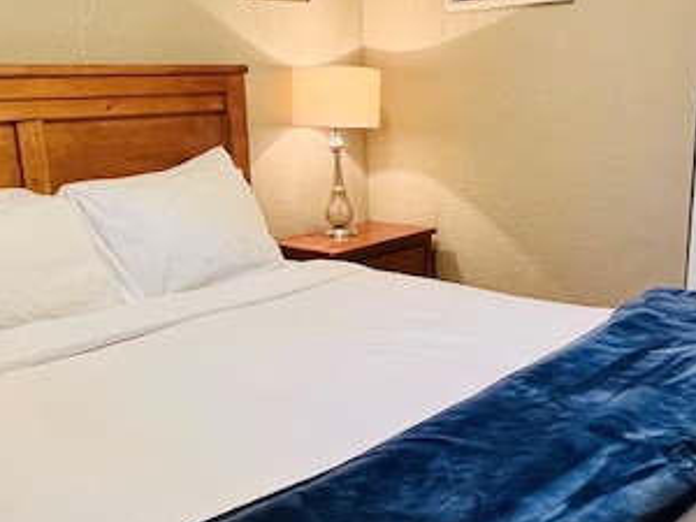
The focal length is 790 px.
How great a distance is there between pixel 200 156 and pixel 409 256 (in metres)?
1.02

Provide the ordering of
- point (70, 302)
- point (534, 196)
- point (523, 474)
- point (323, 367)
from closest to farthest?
point (523, 474)
point (323, 367)
point (70, 302)
point (534, 196)

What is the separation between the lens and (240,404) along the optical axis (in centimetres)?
163

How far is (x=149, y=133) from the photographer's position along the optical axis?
2890mm

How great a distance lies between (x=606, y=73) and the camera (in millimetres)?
2998

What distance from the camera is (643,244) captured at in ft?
9.92

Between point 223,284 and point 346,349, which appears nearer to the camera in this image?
point 346,349

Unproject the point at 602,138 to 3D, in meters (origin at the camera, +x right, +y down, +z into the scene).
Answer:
(1.01, -0.48, 3.05)

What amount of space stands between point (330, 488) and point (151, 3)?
2314 mm

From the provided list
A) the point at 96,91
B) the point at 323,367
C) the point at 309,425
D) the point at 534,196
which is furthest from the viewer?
the point at 534,196

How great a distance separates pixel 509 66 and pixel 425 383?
1.98 metres

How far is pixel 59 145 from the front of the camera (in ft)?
8.67

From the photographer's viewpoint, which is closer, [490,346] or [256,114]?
[490,346]

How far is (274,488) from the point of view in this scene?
4.23ft

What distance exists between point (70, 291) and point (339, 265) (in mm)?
915

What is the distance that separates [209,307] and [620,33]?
1.85 metres

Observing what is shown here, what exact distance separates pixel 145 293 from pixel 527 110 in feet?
5.77

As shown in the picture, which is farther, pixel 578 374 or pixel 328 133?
pixel 328 133

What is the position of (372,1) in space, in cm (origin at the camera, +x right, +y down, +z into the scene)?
(12, -120, 369)

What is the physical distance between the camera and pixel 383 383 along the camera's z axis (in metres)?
1.71

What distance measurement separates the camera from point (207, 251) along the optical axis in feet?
8.26

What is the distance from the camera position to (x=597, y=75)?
3023 millimetres

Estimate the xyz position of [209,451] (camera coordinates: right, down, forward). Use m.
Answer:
(-0.25, 0.34, 1.43)
